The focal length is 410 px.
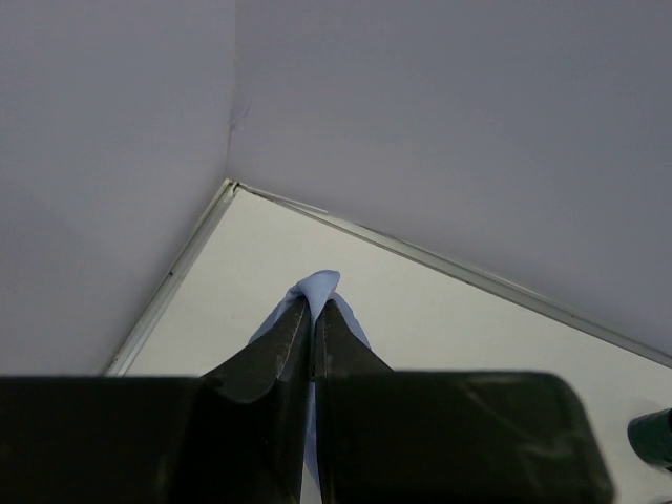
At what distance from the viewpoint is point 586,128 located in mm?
536

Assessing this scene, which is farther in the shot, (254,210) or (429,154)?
(254,210)

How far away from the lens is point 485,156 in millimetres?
616

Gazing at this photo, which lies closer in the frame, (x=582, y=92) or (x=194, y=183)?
(x=582, y=92)

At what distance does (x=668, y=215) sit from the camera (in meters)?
0.60

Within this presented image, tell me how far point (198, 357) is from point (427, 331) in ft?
1.30

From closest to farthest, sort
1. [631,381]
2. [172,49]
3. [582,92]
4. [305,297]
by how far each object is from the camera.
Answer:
[305,297] → [172,49] → [582,92] → [631,381]

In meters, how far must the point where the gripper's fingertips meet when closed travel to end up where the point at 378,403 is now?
0.12

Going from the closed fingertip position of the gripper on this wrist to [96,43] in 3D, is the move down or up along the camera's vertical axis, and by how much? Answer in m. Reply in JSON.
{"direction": "up", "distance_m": 0.186}

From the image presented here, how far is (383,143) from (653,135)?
355 millimetres

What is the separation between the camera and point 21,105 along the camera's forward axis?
0.28 metres

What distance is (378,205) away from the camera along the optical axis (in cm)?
76.8

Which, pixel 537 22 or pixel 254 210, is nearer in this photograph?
pixel 537 22

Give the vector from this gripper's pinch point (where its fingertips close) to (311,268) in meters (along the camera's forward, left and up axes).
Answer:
(0.608, 0.032, -0.001)

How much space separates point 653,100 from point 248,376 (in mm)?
608

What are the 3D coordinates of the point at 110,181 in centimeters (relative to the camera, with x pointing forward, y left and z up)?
(42.0, 22.8, 8.0)

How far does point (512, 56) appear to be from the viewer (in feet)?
1.61

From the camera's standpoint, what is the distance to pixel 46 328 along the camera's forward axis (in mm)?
415

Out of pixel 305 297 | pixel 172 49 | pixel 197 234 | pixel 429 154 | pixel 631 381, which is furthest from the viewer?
pixel 631 381

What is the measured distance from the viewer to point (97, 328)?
0.53 m

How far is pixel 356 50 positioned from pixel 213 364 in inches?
19.41

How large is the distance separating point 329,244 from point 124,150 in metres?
0.44

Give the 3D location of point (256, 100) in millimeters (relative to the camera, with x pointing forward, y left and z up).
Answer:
(653, 120, 253)

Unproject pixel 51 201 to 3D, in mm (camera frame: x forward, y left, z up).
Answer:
(344, 237, 49)

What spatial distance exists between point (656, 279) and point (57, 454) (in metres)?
0.90

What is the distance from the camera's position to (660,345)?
847 mm

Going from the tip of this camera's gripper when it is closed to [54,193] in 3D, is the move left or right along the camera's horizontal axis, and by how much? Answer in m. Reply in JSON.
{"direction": "left", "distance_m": 0.229}
